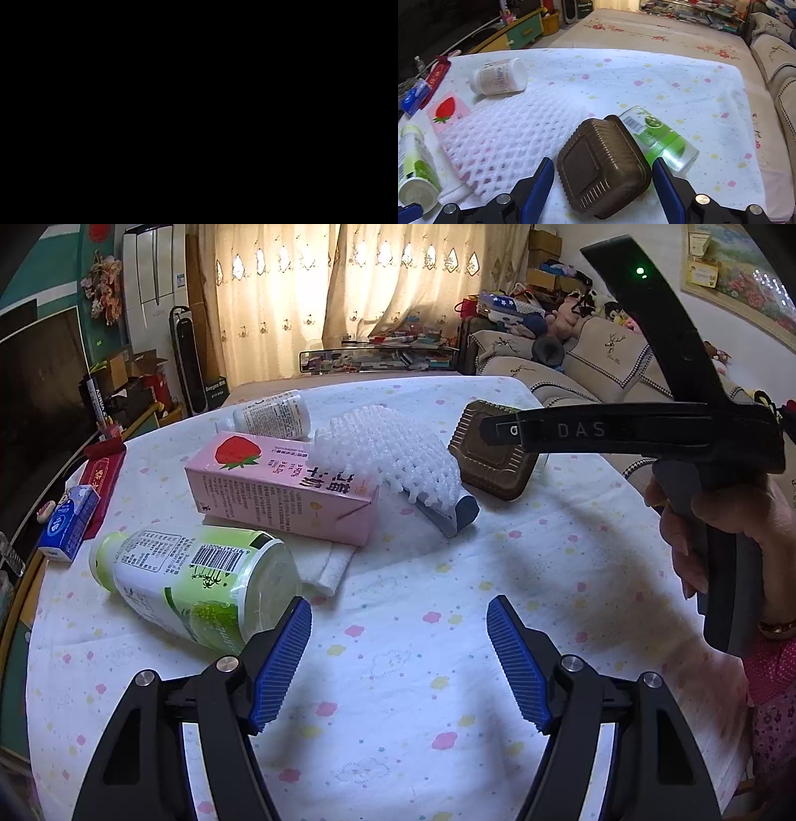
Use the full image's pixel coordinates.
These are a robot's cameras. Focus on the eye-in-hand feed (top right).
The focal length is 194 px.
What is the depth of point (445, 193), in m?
0.153
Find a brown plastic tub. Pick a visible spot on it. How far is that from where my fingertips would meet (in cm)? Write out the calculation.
Where the fingertips would meet: at (604, 166), depth ~ 12.9 cm
Brown plastic tub: at (602, 171), depth ~ 11.6 cm
Forward = object depth - fingertip depth = 11.6 - 12.9 = -1.3 cm
Right of the fingertips ~ -0.1 cm
Down from the fingertips ~ 0.0 cm
Total distance = sqrt(forward**2 + right**2 + down**2) = sqrt((-1.3)**2 + (-0.1)**2 + 0.0**2) = 1.3 cm
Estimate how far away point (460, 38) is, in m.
1.285
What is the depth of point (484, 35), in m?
1.355
